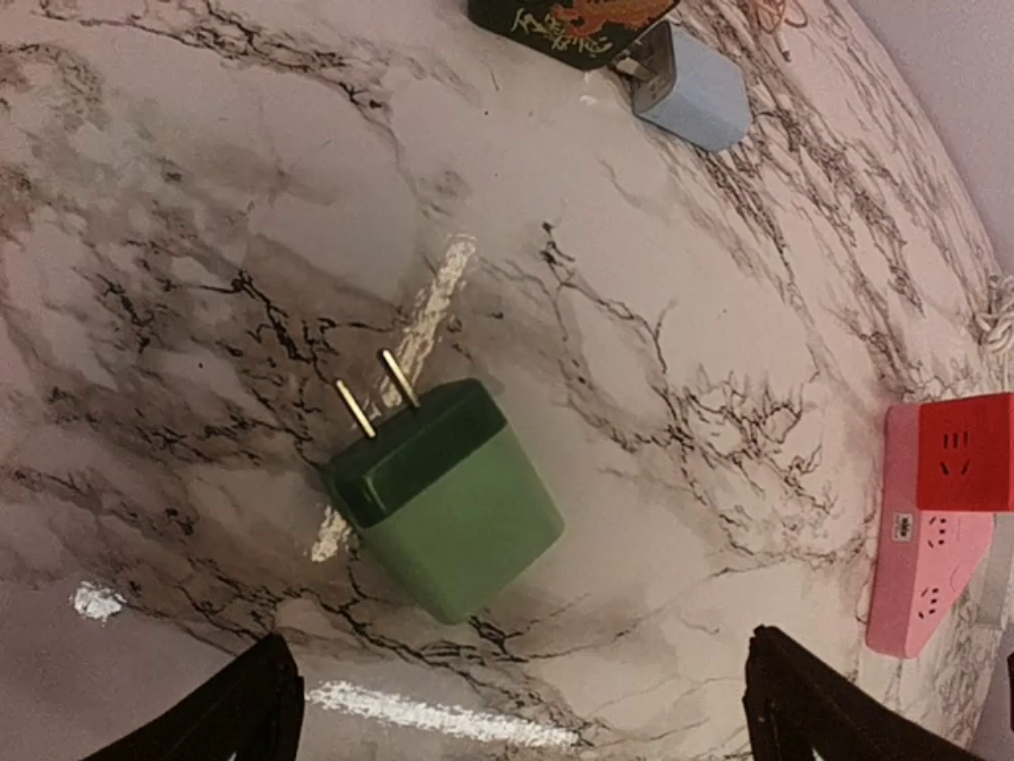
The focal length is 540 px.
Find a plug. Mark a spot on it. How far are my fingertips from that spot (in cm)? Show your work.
Where the fingertips would meet: at (522, 670), depth ≈ 9.3 cm
Plug: at (441, 492), depth ≈ 11.2 cm
Ahead = object depth - fingertip depth = 11.2 - 9.3 = 1.9 cm
Right of the fingertips ≈ -1.7 cm
Down from the fingertips ≈ -3.2 cm
Distance = √(ahead² + right² + down²) = √(1.9² + (-1.7)² + (-3.2)²) = 4.1 cm
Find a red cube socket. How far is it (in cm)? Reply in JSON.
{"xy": [967, 451], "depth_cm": 20.5}
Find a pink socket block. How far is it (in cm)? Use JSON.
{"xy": [930, 550], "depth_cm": 23.4}
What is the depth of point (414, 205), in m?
0.14
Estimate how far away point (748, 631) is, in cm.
19.5
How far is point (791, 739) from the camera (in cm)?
7.5
